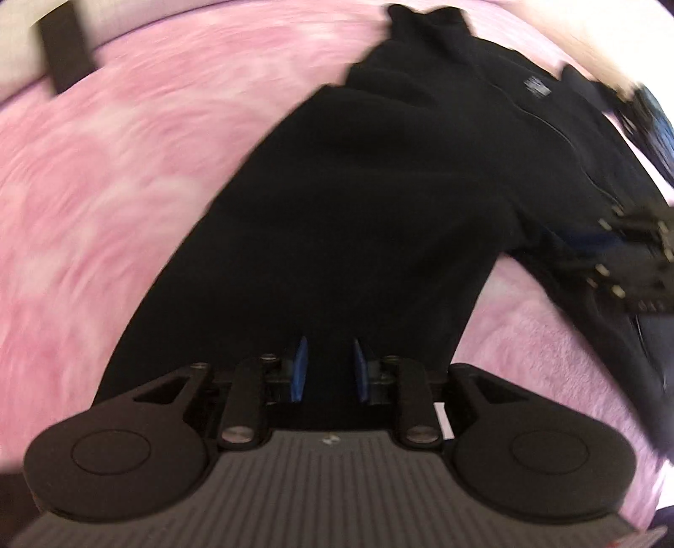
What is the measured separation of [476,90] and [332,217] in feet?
0.818

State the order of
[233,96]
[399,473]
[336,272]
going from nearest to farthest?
[399,473]
[336,272]
[233,96]

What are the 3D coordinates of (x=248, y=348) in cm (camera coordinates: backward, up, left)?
(-13.7, -3.5, 3.9)

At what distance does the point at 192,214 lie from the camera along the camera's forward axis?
0.582ft

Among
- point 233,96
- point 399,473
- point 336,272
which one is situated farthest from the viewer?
point 233,96

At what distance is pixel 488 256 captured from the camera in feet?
0.561

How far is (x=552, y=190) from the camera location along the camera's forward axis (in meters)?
0.216

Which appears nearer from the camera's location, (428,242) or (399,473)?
(399,473)

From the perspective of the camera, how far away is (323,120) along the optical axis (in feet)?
0.652

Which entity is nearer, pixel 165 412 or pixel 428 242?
pixel 165 412

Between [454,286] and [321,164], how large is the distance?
0.107m

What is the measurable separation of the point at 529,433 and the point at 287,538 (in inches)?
2.16

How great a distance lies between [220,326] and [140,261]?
7.3 centimetres

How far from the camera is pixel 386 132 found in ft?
0.655

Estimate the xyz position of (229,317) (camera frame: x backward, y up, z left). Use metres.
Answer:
(-0.140, -0.021, 0.049)

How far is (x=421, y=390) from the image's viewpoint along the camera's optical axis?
0.080 m

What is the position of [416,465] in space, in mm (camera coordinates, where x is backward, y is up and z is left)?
(-51, -38, -16)

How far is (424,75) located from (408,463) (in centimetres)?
33.1

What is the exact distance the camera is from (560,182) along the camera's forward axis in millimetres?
225

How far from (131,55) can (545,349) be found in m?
0.500

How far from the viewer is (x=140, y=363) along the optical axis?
124 millimetres

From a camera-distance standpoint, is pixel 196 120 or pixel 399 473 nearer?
pixel 399 473

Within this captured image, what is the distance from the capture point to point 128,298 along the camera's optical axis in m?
0.151
